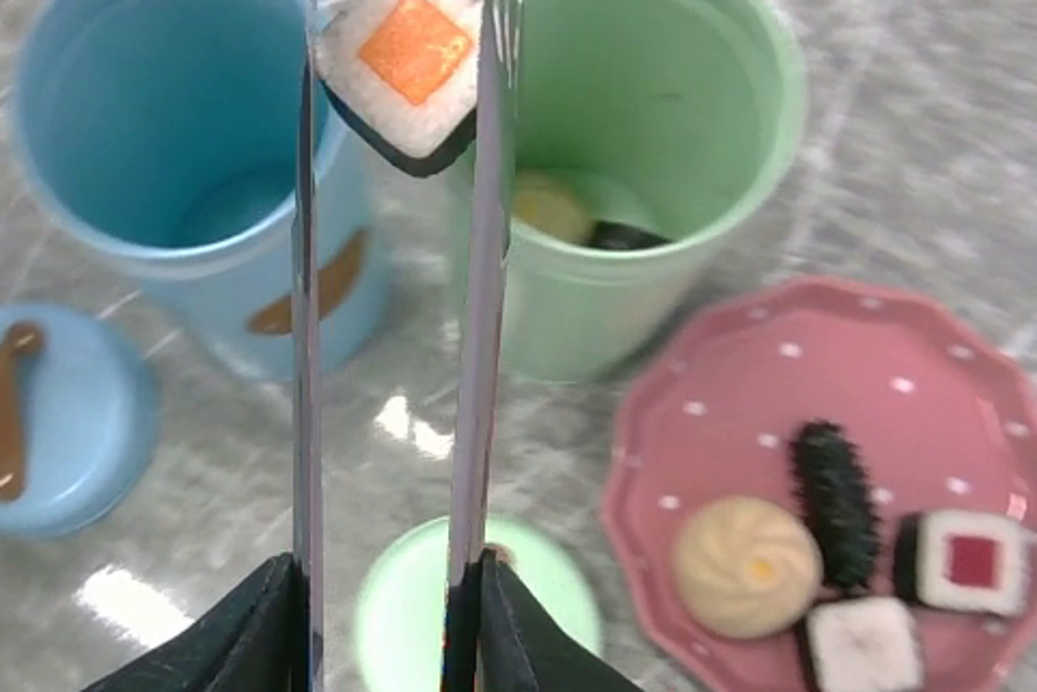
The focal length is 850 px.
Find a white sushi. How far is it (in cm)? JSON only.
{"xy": [861, 643], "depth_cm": 34.2}
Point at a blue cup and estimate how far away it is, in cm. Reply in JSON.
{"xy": [162, 65], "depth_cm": 30.7}
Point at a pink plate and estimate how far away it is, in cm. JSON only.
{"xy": [947, 427], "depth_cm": 37.4}
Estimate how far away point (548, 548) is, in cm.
36.6
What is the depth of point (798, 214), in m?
0.400
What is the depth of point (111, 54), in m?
0.288
